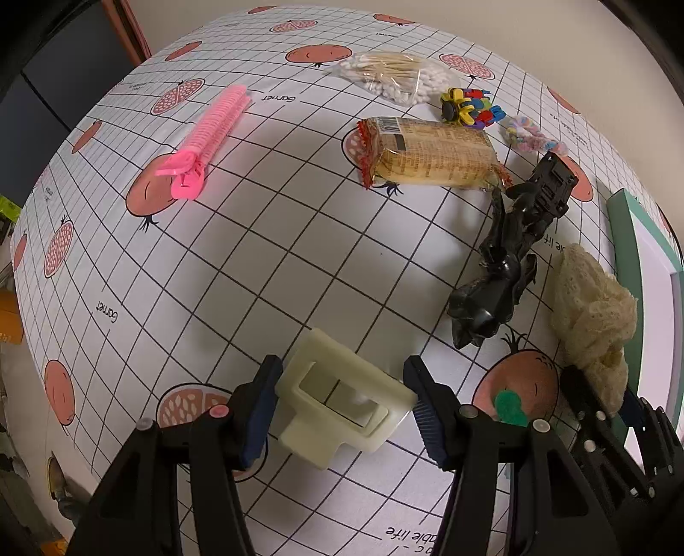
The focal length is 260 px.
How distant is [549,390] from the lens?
4.74 inches

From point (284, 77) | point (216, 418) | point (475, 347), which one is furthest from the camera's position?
point (284, 77)

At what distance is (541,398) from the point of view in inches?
4.71

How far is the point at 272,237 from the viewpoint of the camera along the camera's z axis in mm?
143

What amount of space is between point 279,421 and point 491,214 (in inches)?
7.03

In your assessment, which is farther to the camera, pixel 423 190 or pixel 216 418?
pixel 423 190

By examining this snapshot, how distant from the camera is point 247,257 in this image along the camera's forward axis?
0.462 ft

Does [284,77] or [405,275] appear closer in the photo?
[405,275]

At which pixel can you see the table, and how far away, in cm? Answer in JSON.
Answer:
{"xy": [265, 257], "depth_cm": 14.1}

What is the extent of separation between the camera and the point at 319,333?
0.099 m

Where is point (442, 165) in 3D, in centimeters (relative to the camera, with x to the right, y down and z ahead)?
(6.0, -7.6, 13.3)

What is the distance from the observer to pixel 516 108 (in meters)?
0.180

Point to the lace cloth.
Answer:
(592, 308)

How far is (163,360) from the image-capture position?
0.127 metres

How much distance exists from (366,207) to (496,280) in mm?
83

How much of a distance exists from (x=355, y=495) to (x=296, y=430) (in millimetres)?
62

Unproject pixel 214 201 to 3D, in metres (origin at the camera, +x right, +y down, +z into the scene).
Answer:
(-0.083, -0.061, 0.150)

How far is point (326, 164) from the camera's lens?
15.5cm

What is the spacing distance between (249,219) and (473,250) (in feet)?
0.445
